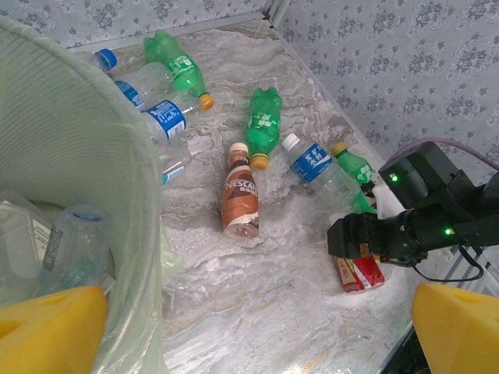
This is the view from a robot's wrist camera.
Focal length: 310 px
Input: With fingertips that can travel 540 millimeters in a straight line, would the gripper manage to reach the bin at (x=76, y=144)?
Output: yes
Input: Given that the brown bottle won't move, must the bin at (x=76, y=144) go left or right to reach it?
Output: right
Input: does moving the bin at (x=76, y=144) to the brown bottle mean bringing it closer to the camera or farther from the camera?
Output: farther
